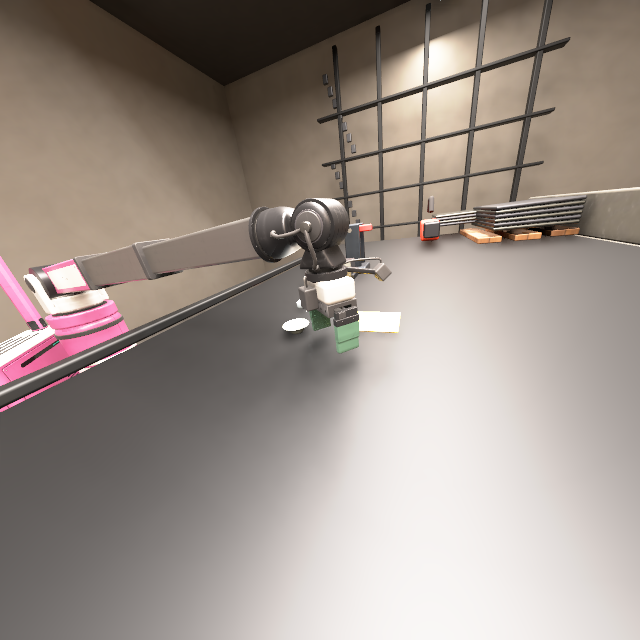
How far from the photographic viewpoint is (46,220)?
6.423 ft

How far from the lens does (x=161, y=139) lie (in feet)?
9.250

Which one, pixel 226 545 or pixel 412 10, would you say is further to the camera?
pixel 412 10

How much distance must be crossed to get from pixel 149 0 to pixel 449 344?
415.5 centimetres

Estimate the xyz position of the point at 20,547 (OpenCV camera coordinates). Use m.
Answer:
(-0.251, 0.191, 0.191)

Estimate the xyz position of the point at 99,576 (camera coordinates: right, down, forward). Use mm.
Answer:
(-162, 188, 167)

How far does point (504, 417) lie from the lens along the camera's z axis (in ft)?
0.798

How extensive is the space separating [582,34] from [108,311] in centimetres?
483.1

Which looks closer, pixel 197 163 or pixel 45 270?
pixel 45 270

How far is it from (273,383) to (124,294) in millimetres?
3016

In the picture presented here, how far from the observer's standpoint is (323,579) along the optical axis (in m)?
0.151

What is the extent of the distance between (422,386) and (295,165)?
14.595 feet

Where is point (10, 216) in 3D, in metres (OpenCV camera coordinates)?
(-2.421, -0.810, 1.783)

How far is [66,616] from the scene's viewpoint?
0.151 m

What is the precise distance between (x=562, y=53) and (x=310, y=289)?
171.29 inches

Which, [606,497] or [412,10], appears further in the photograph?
[412,10]

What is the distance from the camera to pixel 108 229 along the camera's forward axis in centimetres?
235.6

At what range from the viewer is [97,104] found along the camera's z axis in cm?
224.8

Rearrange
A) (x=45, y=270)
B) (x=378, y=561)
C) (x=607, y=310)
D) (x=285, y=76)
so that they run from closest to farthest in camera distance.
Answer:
(x=378, y=561)
(x=607, y=310)
(x=45, y=270)
(x=285, y=76)

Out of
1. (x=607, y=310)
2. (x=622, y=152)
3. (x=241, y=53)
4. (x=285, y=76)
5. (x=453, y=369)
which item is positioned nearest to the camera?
(x=453, y=369)

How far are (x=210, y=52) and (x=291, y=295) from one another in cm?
428.6

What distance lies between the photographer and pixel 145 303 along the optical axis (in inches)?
106.42

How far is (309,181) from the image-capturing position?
3.841 meters
